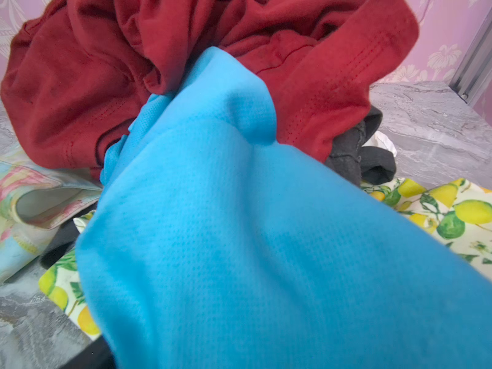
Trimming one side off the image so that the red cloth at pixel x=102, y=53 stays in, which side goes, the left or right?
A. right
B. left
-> A.
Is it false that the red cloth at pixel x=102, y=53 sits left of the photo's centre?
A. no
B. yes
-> A.
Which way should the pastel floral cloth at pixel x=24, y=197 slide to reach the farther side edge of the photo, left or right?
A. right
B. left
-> A.
